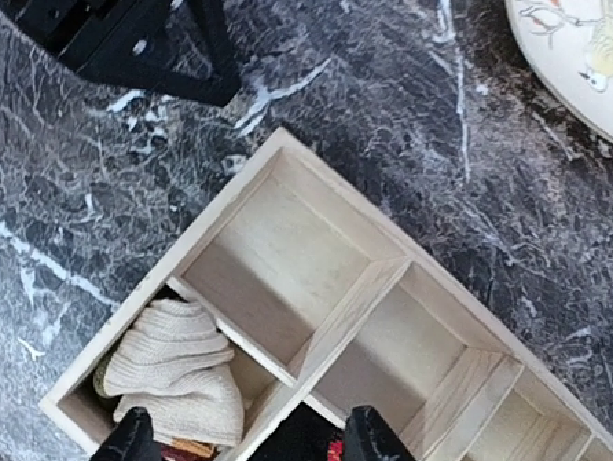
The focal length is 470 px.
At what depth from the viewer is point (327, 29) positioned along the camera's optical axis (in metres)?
0.264

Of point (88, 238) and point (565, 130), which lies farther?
point (565, 130)

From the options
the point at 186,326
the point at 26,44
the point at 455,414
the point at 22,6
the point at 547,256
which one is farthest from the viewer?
the point at 547,256

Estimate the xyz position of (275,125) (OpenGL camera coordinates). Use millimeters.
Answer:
(-16, 57, -252)

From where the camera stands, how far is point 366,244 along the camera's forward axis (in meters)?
0.232

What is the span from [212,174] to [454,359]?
6.62 inches

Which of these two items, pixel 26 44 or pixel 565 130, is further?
pixel 565 130

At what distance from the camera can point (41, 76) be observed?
0.231 metres

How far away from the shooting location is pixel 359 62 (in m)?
0.265

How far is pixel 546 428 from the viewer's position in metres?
0.243

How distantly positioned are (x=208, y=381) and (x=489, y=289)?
0.556ft

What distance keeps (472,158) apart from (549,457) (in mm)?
179

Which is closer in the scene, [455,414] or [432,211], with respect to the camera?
[455,414]

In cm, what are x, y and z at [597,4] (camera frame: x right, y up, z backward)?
(23.7, 17.2, -29.7)

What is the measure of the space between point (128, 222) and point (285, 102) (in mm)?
107

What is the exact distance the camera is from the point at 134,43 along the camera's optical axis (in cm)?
15.1

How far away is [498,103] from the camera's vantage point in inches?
10.97

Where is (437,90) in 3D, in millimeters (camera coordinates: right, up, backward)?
(81, 84, -272)

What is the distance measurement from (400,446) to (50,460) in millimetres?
218

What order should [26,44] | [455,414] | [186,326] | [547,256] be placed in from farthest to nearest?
[547,256]
[26,44]
[455,414]
[186,326]

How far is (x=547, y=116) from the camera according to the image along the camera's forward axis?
0.936 feet

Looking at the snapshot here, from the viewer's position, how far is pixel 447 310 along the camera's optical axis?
0.225 metres

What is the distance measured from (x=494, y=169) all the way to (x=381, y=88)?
0.278 feet
